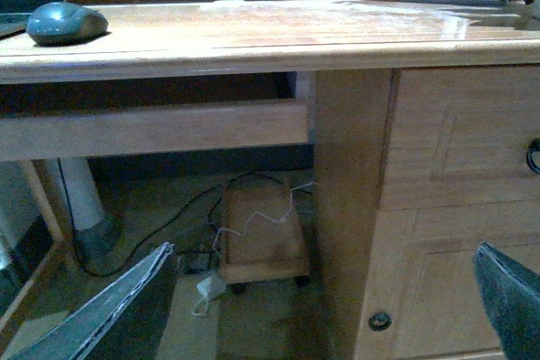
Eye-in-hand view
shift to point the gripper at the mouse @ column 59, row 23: left: 25.9 centimetres, then up: 1.8 centimetres
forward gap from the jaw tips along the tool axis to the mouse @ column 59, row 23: 34.0 centimetres
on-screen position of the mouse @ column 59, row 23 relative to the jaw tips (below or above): above
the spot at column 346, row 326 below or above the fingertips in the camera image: below
